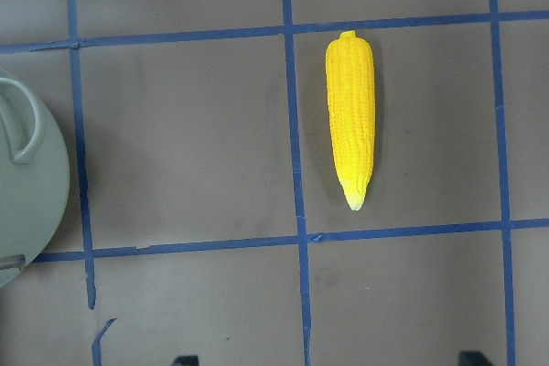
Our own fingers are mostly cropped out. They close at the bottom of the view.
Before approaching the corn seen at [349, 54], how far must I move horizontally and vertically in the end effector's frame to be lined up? Go 1.6 inches to the right and 7.5 inches up.
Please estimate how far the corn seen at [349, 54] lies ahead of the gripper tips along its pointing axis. That'd be 11.8 inches.
